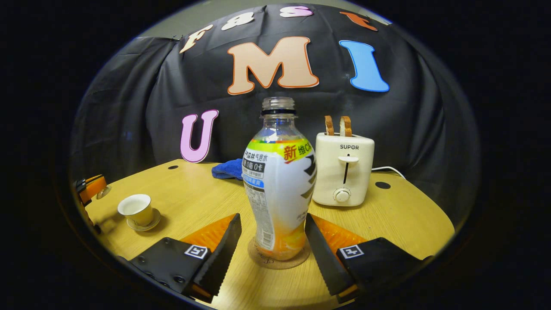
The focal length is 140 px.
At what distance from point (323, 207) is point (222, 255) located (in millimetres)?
265

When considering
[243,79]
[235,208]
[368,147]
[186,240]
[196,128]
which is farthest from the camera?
[196,128]

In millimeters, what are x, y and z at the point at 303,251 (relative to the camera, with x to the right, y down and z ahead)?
(40, 155, 157)

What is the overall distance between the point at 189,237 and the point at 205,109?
73.2 cm

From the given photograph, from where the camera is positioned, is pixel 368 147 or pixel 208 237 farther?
pixel 368 147

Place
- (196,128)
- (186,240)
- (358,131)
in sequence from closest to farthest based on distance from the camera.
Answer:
(186,240) < (358,131) < (196,128)

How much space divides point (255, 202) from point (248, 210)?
0.21 m

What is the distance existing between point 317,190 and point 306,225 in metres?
0.17

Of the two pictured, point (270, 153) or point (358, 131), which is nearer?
point (270, 153)

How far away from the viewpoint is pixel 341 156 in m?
0.24

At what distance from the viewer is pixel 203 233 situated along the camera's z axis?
0.300 ft

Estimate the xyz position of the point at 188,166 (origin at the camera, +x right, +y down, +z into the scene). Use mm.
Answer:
(-473, 49, 638)

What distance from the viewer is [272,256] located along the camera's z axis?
0.13m

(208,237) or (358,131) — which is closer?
(208,237)

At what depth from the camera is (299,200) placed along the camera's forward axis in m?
0.10

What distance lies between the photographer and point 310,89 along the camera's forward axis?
457 mm

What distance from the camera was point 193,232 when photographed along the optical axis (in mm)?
194

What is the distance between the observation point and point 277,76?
1.562 feet

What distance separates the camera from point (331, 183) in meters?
0.27

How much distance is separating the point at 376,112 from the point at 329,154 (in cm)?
35.2

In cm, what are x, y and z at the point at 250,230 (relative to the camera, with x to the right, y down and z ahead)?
(-4.7, 15.2, 22.1)

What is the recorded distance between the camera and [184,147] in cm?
71.6

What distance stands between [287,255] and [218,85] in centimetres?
77.1
